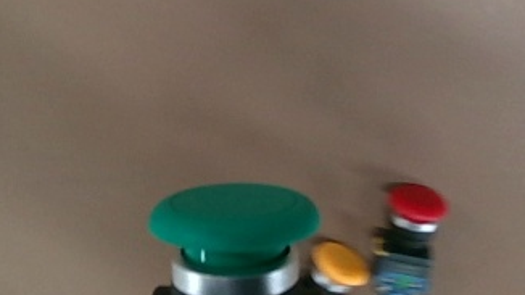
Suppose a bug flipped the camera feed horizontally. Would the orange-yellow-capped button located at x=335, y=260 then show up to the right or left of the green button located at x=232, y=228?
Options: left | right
left
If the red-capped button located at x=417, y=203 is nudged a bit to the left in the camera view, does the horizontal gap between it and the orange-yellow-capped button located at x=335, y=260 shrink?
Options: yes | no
yes
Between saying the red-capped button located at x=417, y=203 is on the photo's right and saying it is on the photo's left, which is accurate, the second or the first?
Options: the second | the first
the first
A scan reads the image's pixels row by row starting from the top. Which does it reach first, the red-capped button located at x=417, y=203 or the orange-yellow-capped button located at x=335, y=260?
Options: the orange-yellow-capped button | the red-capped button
the red-capped button
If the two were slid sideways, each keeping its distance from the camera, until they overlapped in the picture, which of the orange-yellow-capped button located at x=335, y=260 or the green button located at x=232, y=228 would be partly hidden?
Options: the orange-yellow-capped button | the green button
the orange-yellow-capped button
